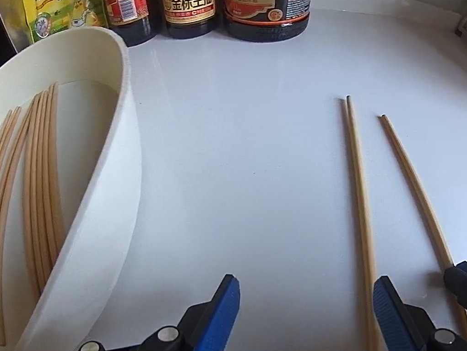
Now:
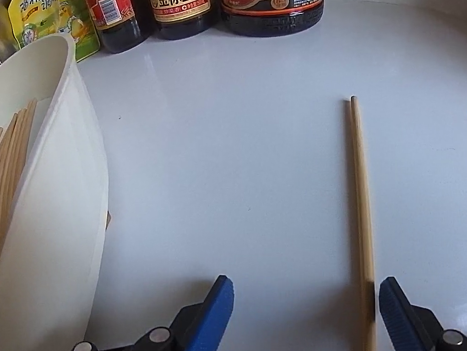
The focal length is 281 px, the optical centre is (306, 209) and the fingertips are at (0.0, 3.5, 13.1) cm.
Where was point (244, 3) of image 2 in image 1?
[246, 14]
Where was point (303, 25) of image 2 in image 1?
[291, 33]
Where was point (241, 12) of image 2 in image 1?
[243, 21]
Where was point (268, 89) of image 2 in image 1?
[264, 86]
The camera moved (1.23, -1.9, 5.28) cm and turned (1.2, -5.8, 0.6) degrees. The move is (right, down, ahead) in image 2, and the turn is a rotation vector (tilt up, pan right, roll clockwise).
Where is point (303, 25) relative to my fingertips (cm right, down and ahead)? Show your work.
Match in image 1: (291, 33)
Lens distortion: too large to triangulate
Depth ≈ 21.5 cm
Right of the camera ≈ -0.3 cm
Down from the camera ≈ -16.6 cm
Offset = (right, down, depth) - fingertips = (-0.3, -16.6, 21.5) - (0.0, 3.5, 13.1) = (-0.3, -20.1, 8.4) cm
Between the fingers? no
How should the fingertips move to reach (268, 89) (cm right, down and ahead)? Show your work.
Match in image 1: (264, 86)
Lens distortion: large, but it has little effect on this depth
Without the rotation = (264, 86) rotated by (-1.2, 5.8, -0.6) degrees = (292, 94)
Shift in x = 292 - 268 = 24 px
Pixels from centre = 292 - 306 = -14 px
Depth = (focal length * move right - pixels from centre * move ahead) / shift = (281 * 1.23 - (-14) * 5.28) / 24 = (345.63 - (-73.92)) / 24 = 419.55 / 24 = 17.5 cm
Right of the camera ≈ -2.6 cm
Down from the camera ≈ -8.0 cm
Offset = (right, down, depth) - fingertips = (-2.6, -8.0, 17.5) - (0.0, 3.5, 13.1) = (-2.6, -11.5, 4.4) cm
Between the fingers? no
